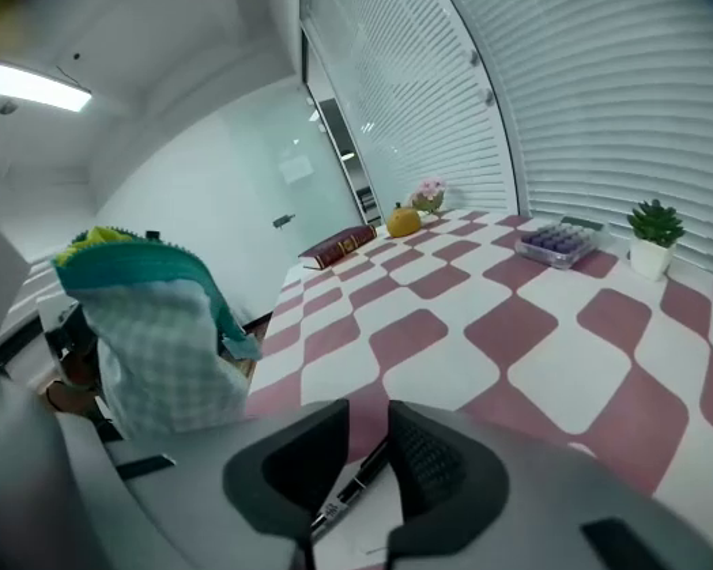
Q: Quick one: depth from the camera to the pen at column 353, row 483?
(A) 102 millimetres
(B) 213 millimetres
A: A
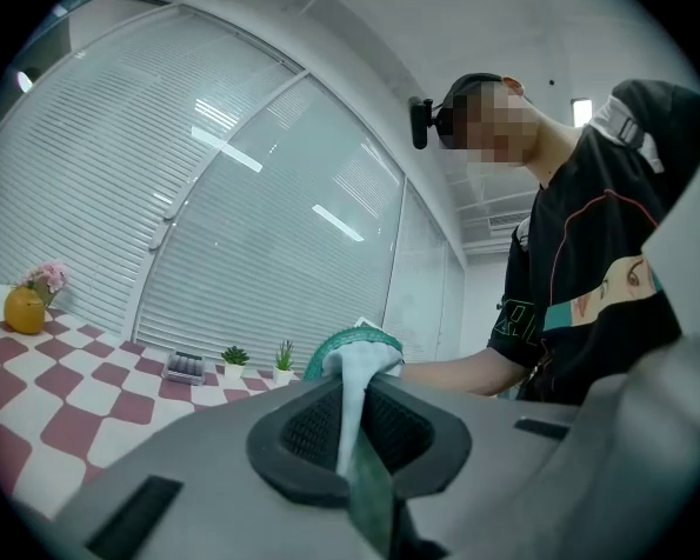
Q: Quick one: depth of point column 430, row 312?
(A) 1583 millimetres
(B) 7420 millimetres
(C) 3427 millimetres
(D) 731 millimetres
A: A
